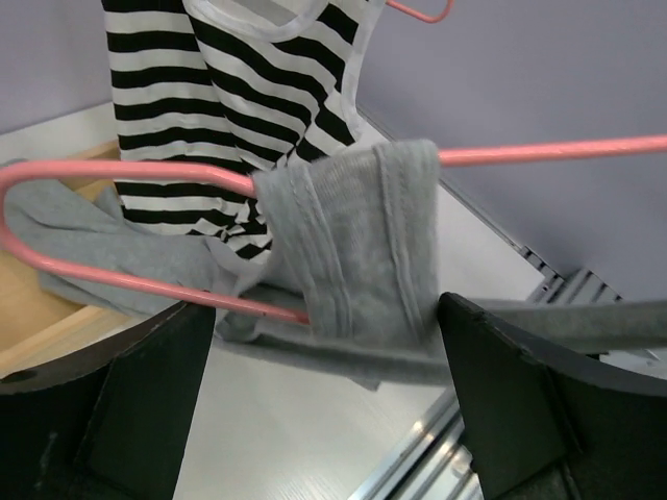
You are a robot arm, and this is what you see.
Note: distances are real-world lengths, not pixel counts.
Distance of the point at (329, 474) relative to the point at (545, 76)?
Estimated: 628 millimeters.
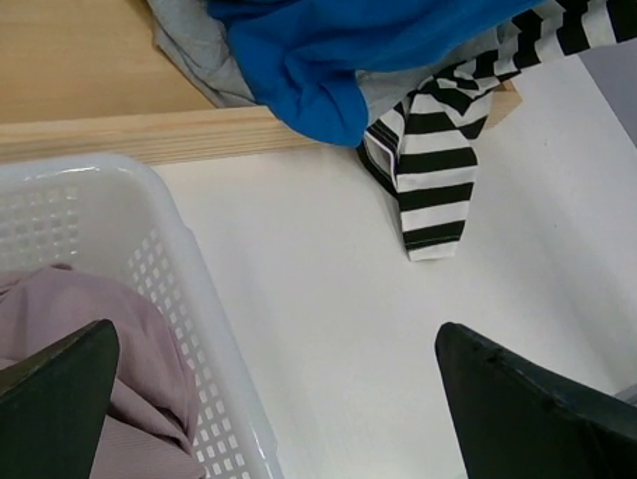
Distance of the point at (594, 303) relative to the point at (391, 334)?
Estimated: 270 millimeters.
